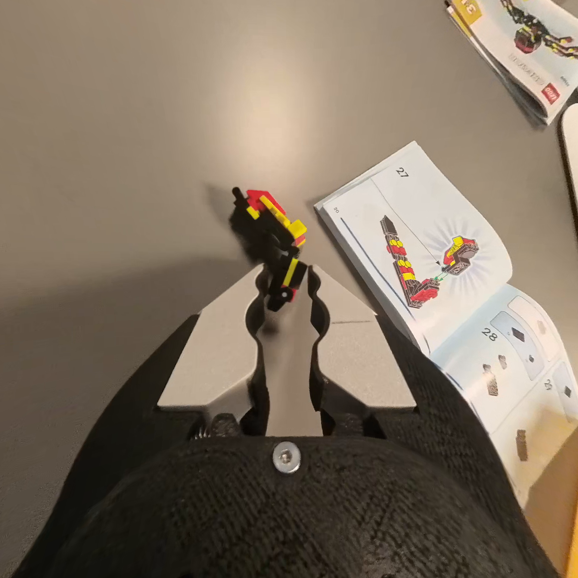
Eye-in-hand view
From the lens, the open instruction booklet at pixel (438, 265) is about 17.0 cm away.
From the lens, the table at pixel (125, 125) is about 14.4 cm away.
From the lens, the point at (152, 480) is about 4.7 cm away.
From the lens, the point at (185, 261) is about 14.6 cm away.
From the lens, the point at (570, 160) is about 22.0 cm away.
